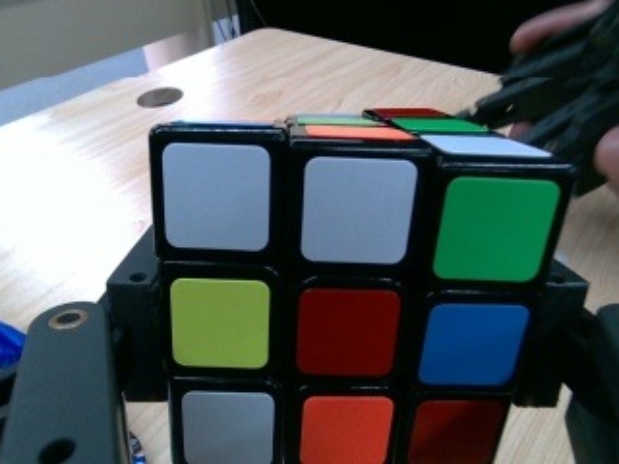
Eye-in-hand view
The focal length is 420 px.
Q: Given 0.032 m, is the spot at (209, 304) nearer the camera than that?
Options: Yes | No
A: No
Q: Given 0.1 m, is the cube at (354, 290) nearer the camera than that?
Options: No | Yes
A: Yes
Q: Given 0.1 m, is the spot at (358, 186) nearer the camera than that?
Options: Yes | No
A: Yes
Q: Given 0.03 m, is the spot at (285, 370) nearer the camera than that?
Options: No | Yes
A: No
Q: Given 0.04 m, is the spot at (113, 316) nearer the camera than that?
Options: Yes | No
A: No
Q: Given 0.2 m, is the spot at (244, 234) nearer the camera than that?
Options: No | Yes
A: Yes
